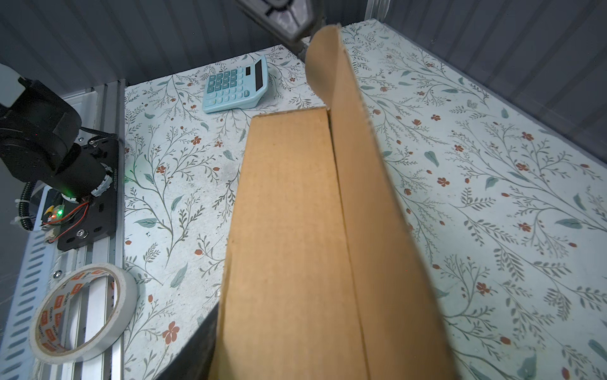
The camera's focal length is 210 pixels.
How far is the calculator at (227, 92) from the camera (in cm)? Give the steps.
Physical size ≈ 14.3 cm
Edge pixels: (202, 102), (267, 77)
Size in pixels = √((267 - 202)² + (102 - 77)²) = 70 px
Depth = focal length × physical size / size in pixels = 210 × 14.3 / 70 = 42.9 cm
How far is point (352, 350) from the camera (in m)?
0.057
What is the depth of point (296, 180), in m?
0.095
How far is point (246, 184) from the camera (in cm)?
9.8
